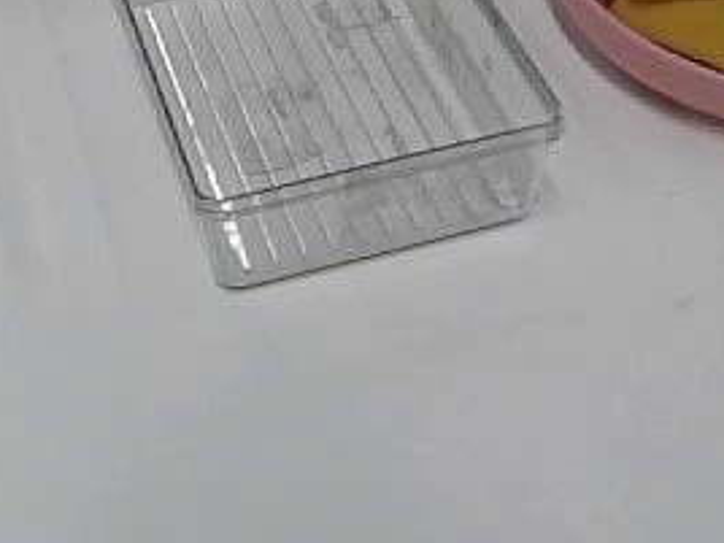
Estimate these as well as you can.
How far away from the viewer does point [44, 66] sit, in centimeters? approximately 55.5 centimeters
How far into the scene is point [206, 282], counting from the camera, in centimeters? approximately 47.7 centimeters
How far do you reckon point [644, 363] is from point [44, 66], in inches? approximately 10.8 inches
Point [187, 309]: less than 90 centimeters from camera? yes
